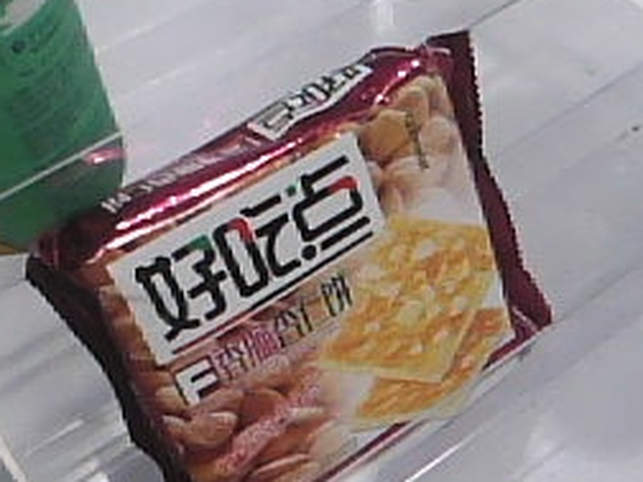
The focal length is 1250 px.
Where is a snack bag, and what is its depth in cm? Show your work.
Pixel: (304, 292)
Opposite edges: (120, 400), (496, 184)
Span in the image = sqrt((496 - 120)**2 + (400 - 184)**2) = 434 px
Real span ~ 13.4 cm
Distance from the camera = focal length * real span / span in the image = 1250 * 13.4 / 434 = 38.6 cm
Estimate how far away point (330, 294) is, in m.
0.37
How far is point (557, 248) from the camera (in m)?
0.49
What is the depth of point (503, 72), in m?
0.56
